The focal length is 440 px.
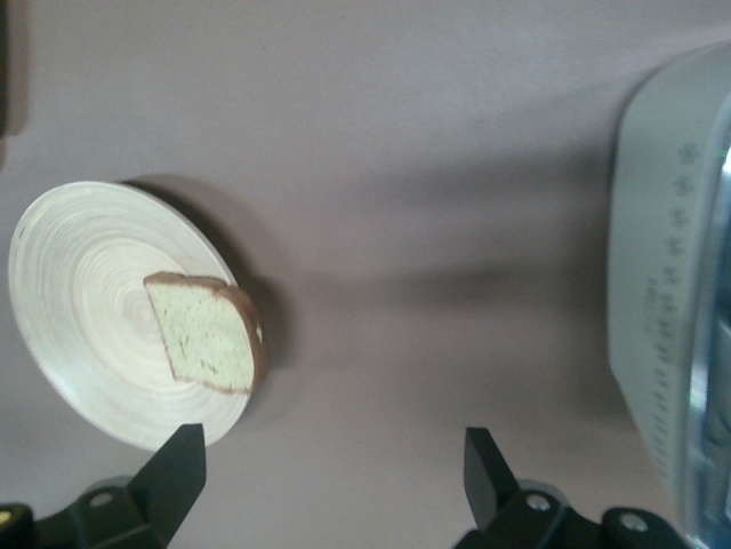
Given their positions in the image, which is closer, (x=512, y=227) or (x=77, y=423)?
(x=512, y=227)

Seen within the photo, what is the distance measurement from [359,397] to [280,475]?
0.524ft

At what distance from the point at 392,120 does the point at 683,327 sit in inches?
9.83

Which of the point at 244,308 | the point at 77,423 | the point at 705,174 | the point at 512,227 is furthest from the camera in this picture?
the point at 77,423

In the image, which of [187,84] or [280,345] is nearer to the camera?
[187,84]

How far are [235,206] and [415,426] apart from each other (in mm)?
277

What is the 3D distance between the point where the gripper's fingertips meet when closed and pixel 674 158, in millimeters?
189

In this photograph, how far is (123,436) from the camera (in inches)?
20.46

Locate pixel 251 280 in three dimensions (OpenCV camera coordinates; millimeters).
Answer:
(-116, 4, 442)

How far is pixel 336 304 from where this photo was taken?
422mm

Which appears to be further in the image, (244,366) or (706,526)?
(244,366)

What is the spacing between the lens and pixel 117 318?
0.497 metres

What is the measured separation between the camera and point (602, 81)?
0.998ft

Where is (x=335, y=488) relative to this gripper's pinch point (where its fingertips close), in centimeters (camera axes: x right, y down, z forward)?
(-2.7, 18.1, 33.4)

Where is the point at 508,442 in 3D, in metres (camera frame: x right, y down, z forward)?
(0.133, 0.156, 0.416)

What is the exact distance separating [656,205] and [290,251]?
29.4 centimetres

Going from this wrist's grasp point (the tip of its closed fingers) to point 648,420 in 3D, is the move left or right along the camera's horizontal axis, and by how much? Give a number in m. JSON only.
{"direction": "right", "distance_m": 0.161}

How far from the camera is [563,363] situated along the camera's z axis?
376 millimetres

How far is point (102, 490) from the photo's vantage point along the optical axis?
0.112m

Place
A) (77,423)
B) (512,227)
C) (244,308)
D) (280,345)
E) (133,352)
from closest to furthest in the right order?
(512,227), (244,308), (280,345), (133,352), (77,423)

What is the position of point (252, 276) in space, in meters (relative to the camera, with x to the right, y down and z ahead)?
(-0.115, 0.000, 0.439)

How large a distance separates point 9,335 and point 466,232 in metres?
0.606

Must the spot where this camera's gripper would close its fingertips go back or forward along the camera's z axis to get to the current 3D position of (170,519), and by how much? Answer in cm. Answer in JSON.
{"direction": "back", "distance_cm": 4.0}

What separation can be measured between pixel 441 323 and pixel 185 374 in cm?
27.0

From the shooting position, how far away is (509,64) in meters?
0.317

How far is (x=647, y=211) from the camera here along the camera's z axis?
237mm

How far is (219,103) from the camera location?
1.279 ft
